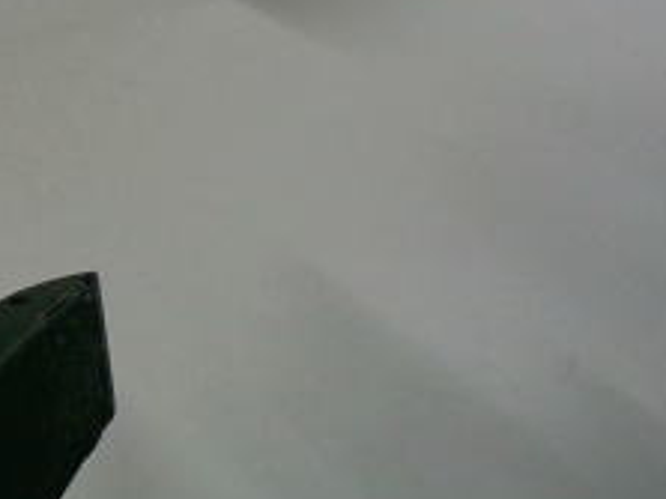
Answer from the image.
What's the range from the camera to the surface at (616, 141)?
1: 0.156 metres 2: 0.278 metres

1: 0.156 metres

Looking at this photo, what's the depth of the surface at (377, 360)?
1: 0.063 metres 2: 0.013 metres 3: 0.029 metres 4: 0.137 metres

4: 0.137 metres

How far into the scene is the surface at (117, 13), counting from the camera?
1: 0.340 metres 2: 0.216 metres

2: 0.216 metres

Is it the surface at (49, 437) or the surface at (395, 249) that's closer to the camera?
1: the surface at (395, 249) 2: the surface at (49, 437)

2: the surface at (49, 437)

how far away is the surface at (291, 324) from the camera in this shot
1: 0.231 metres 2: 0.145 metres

2: 0.145 metres

